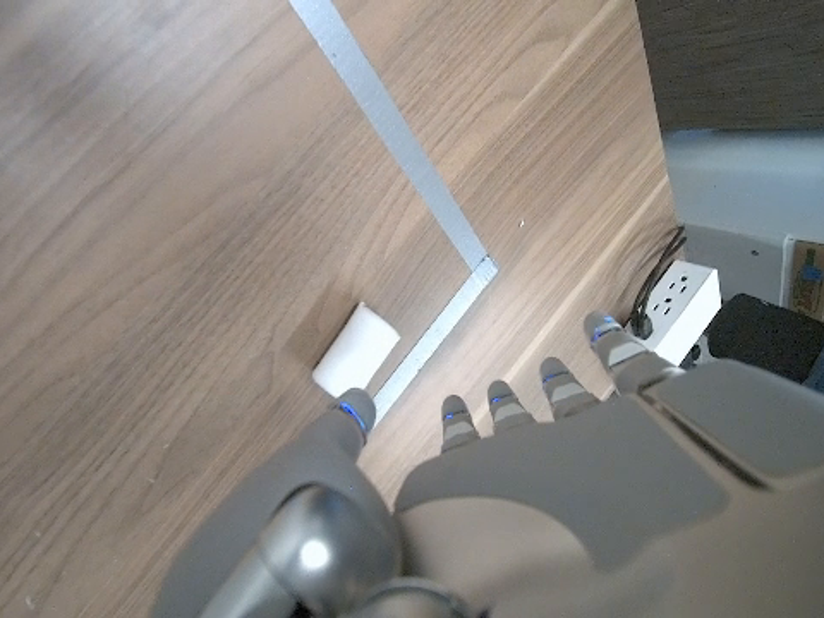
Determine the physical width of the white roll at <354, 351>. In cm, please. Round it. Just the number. 3
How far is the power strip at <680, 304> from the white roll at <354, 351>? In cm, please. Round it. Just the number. 35
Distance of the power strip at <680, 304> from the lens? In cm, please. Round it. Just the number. 40
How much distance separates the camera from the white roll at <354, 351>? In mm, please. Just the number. 239
